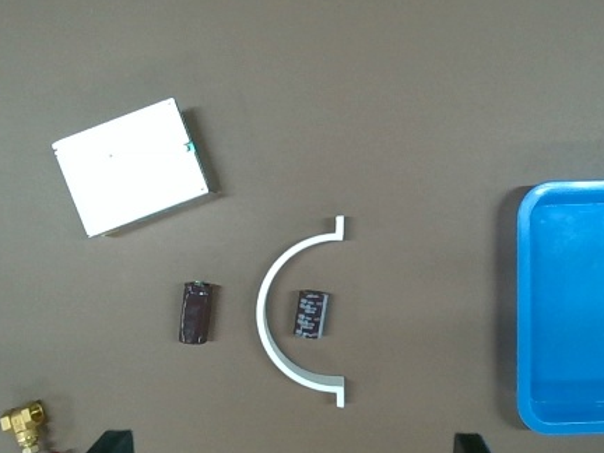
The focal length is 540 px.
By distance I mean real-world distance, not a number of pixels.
Q1. Measure the straight-line distance from point column 483, row 11 to point column 239, row 287.
A1. 383 mm

Q2. What's the depth of point column 483, row 11 in this frame?
A2. 562 mm

Q3. Would you say point column 176, row 120 sits under 900 mm away from the camera?
A3. Yes

Q4. Could you work out the distance between point column 217, row 55 and point column 431, row 162?
A4. 249 mm

Q5. Judge whether point column 143, row 0 lies more than 400 mm away from the camera.
A5. Yes

Q6. Compute the depth of point column 239, row 287 in camera coordinates.
A6. 580 mm

Q7. Checking: how far is point column 31, row 213 from my camera right now?
A7. 586 mm

Q8. distance from point column 176, row 120 to point column 31, row 213?
A8. 193 mm

